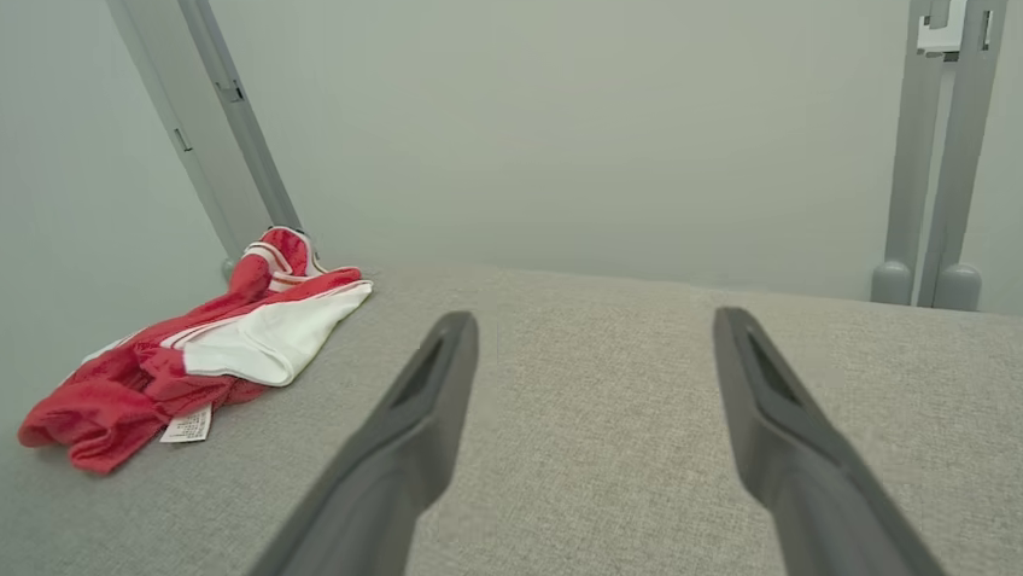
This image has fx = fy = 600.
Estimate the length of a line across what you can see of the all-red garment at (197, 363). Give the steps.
Physical size: about 22.9 cm
Edges: (70, 454), (328, 271)
Size in the image = sqrt((328 - 70)^2 + (454 - 271)^2) = 316 px
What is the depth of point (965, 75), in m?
0.567
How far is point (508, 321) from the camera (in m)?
0.442
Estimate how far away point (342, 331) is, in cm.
46.6
